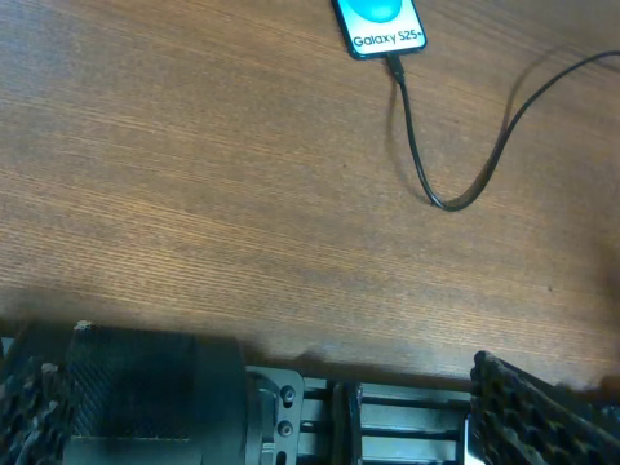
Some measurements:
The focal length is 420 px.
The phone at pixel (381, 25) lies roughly 34.6 centimetres from the fingertips.
